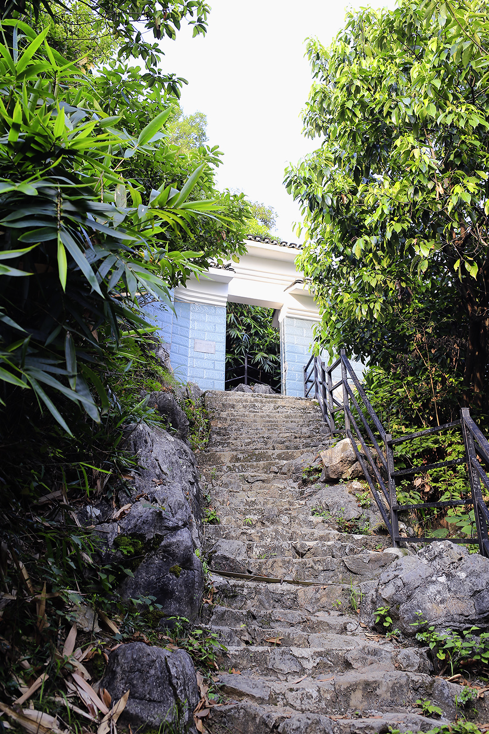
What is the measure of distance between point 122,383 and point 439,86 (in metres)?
2.90

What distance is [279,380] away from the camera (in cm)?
1344

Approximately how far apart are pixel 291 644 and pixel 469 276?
3.30 m

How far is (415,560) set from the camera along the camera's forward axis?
3.02 m

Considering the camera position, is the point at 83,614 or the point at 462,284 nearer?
the point at 83,614

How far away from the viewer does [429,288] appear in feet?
16.1

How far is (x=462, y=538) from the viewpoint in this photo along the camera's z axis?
298cm

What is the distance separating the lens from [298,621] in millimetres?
2894

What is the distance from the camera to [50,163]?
1.44 metres

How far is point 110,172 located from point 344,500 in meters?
3.57

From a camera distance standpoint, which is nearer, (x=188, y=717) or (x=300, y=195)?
(x=188, y=717)

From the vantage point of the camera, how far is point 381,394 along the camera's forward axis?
5.31 metres

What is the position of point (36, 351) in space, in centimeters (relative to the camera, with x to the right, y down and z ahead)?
(-57, -4, 140)

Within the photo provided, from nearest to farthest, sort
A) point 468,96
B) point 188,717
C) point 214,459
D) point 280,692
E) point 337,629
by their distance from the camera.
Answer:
1. point 188,717
2. point 280,692
3. point 337,629
4. point 468,96
5. point 214,459

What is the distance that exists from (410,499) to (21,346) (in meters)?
3.54

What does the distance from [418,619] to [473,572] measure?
383mm

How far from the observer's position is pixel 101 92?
310 centimetres

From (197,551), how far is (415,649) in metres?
1.29

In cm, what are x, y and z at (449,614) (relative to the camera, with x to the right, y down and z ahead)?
(105, 127, 257)

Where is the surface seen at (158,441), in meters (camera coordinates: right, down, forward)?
(-0.57, 0.49, 3.33)

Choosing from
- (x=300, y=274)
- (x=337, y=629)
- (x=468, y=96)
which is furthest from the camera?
(x=300, y=274)

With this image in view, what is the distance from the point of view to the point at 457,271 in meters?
4.44

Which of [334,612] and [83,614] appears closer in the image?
[83,614]
